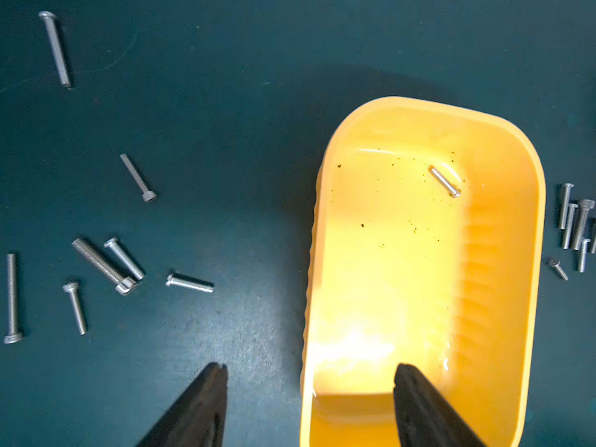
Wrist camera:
camera-to-point at (6,378) distance (centimetres)	19.7
distance between the point at (6,378) and the point at (324,85) (centimetres)	29.8
camera-to-point at (324,85) distance (centimetres)	22.2
